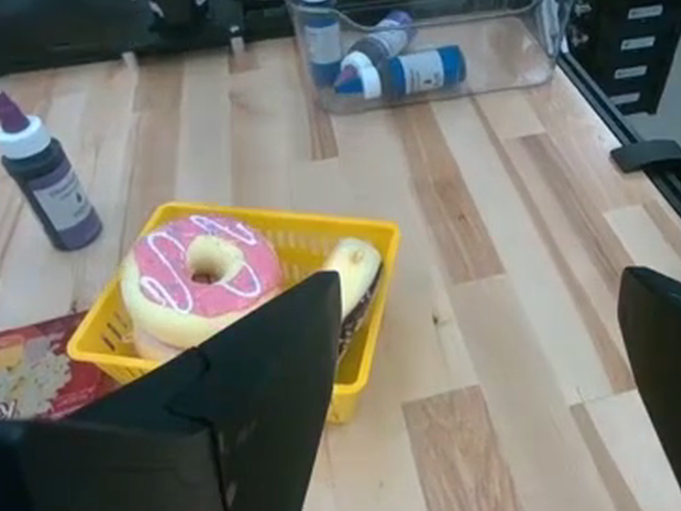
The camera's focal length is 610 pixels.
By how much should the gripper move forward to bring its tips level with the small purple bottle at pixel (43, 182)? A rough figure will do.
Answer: About 0.27 metres, forward only.
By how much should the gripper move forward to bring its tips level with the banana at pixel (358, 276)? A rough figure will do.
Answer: About 0.18 metres, forward only.
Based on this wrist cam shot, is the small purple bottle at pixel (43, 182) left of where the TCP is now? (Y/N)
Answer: Y
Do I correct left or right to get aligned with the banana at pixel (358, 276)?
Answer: The banana at pixel (358, 276)? left.
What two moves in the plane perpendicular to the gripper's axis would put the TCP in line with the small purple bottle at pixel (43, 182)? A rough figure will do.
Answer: Shift 0.26 metres to the left and 0.07 metres down.
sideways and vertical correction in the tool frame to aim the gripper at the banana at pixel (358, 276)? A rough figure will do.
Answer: The alignment correction needed for the banana at pixel (358, 276) in the gripper's own frame is 0.05 metres to the left and 0.09 metres down.
